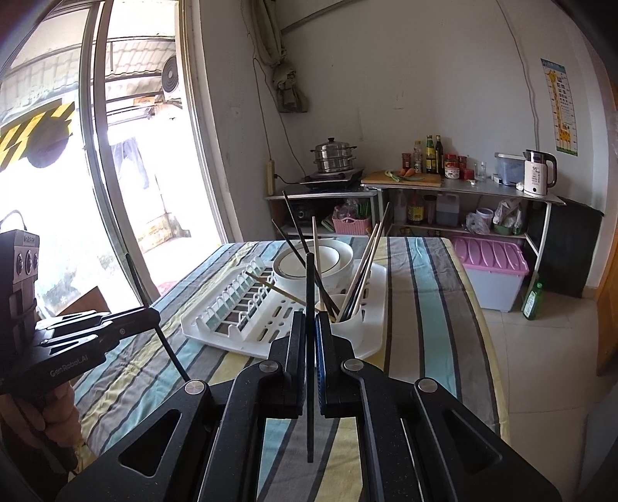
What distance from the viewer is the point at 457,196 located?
125.5 cm

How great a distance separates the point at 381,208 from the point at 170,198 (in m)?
2.98

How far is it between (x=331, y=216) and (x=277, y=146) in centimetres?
63.6

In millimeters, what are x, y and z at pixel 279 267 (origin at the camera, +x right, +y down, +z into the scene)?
(-52, 15, 450)

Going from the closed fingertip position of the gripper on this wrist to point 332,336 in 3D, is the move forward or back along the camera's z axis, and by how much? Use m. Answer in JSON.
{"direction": "back", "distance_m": 0.033}

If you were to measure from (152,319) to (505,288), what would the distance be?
4.925ft

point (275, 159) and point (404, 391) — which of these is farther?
point (275, 159)

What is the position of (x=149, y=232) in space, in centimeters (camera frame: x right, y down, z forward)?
(-247.2, -41.7, 312.9)

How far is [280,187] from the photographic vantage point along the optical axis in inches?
64.55

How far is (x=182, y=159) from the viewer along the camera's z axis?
8.127 feet

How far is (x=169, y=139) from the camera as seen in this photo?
2.37 meters

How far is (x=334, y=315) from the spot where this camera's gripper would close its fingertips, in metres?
0.22

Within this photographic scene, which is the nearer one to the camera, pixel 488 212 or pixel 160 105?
pixel 488 212

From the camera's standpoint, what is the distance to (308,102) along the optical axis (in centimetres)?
152.6

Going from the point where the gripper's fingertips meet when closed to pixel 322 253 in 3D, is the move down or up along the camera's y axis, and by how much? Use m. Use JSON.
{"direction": "up", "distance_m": 0.049}

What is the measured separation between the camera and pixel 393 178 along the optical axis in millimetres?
1142

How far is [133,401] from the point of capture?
0.874 feet

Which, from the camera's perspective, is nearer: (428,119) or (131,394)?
(131,394)

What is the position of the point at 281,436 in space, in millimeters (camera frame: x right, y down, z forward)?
(-31, 214, 226)

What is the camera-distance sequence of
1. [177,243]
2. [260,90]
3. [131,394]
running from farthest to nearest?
[177,243] > [260,90] > [131,394]

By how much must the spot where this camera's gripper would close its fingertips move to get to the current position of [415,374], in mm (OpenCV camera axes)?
(146, 120, 142)

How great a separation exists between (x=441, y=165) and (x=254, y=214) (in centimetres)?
126.7

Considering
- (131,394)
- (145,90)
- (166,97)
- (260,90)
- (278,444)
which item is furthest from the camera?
(145,90)

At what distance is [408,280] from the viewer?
461 millimetres

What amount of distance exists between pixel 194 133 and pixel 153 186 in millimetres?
1817

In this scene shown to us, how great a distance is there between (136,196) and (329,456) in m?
2.96

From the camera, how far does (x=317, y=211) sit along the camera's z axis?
1581 millimetres
